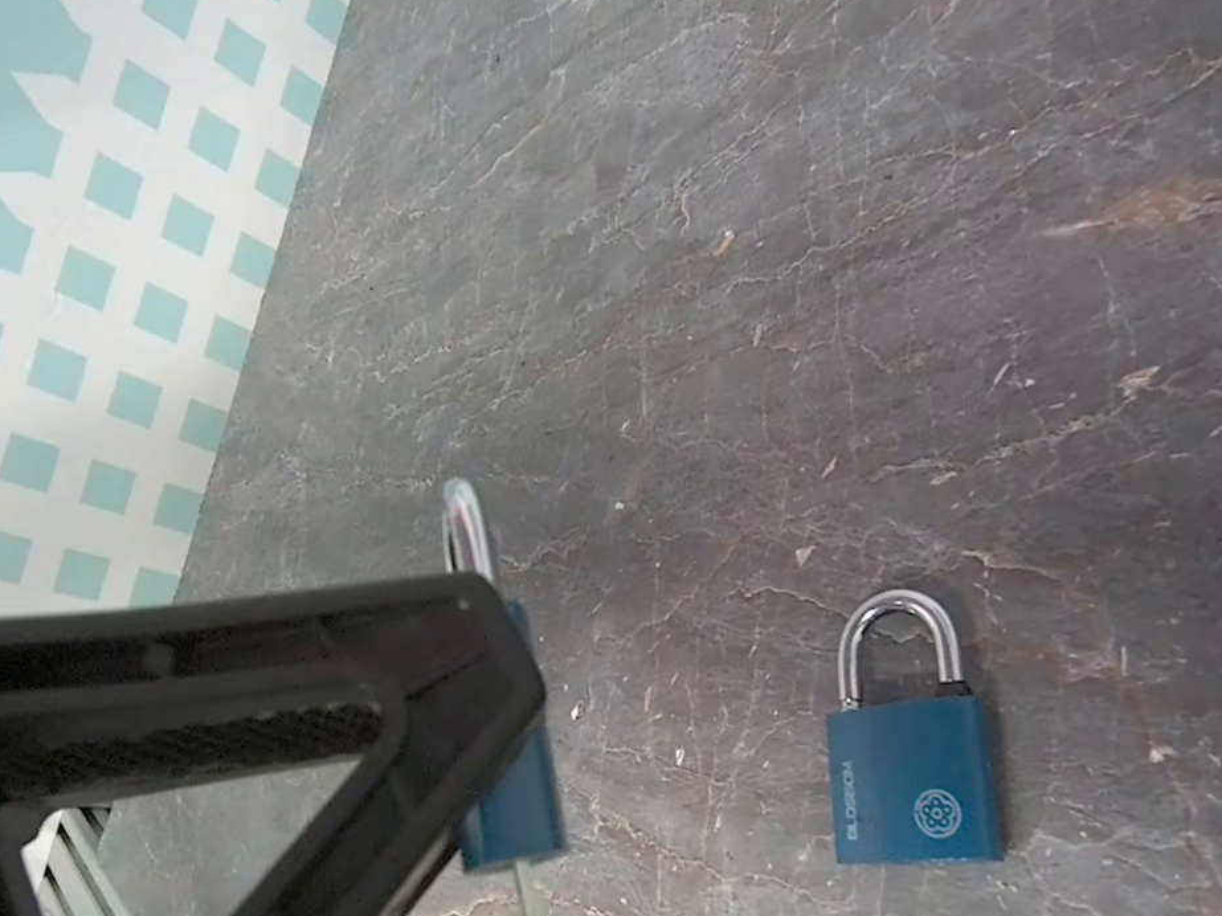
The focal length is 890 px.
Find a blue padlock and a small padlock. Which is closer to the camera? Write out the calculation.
Blue padlock: at (515, 825), depth ≈ 8.9 cm
Small padlock: at (912, 764), depth ≈ 20.6 cm
Depths: 8.9 < 20.6
Closer: blue padlock
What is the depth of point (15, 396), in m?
0.58
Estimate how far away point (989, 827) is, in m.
0.20
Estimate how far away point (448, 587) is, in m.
0.09
